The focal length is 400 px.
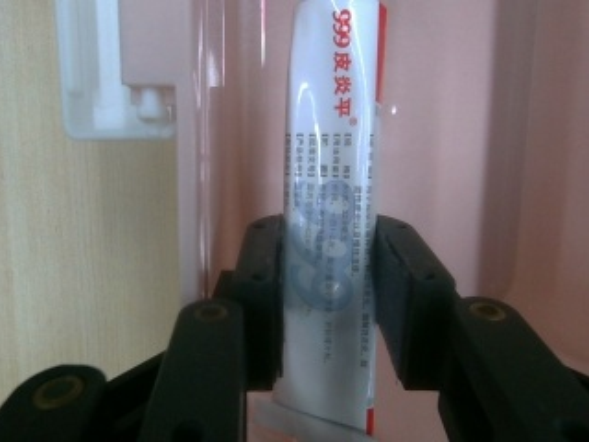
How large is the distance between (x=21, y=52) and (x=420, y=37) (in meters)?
0.177

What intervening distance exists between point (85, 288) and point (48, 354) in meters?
0.040

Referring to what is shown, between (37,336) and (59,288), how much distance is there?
1.08 inches

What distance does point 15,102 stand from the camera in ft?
0.565

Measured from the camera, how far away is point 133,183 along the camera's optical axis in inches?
7.28

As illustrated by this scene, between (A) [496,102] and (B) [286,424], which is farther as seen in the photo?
(A) [496,102]

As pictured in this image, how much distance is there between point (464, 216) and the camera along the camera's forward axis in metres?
0.207

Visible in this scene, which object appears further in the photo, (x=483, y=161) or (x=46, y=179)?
(x=483, y=161)

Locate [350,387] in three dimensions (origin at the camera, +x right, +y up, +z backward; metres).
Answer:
(0.012, -0.034, -0.082)

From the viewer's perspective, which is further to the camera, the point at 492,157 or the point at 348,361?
the point at 492,157

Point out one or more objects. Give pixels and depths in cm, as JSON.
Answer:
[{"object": "white ointment tube", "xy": [334, 139], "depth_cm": 7.5}]

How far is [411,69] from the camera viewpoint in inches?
7.45

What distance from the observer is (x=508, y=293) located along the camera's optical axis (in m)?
0.216

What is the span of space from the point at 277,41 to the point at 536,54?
12.0 cm

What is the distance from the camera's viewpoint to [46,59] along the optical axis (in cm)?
17.1

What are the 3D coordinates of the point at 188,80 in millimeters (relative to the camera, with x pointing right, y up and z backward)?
(-17, 22, -62)

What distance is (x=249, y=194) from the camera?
19.2 cm

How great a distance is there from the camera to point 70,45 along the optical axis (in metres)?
0.079
